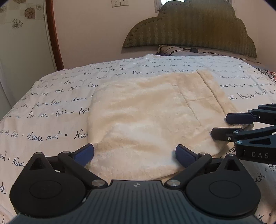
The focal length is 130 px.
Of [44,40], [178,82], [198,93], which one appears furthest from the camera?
[44,40]

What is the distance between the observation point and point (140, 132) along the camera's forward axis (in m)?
0.17

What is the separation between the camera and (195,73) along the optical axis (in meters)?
0.26

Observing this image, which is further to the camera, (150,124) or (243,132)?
(150,124)

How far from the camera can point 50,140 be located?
192mm

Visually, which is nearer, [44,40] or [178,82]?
[178,82]

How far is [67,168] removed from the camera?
0.07 m

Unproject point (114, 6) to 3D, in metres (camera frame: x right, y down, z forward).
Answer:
(-0.224, -1.117, 0.945)

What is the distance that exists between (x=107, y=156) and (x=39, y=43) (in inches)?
53.47

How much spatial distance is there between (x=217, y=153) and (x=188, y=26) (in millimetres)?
1472

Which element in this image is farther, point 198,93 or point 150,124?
point 198,93

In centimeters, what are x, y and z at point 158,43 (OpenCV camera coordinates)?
(23.7, -76.9, 119.6)

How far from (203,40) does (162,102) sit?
1.49m

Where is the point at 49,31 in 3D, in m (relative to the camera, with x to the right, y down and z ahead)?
(-0.950, -0.917, 0.919)

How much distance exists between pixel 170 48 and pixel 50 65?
1243mm

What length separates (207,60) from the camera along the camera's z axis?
55.5 centimetres

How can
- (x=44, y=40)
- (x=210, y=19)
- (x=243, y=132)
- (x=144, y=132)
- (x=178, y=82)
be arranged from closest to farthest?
(x=243, y=132) → (x=144, y=132) → (x=178, y=82) → (x=44, y=40) → (x=210, y=19)

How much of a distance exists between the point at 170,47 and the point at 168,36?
0.22 metres

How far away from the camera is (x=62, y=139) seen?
0.19m

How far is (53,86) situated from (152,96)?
376mm

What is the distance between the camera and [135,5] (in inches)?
37.68

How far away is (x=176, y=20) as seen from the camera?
3.420 feet

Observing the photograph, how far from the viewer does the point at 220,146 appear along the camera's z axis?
138 millimetres
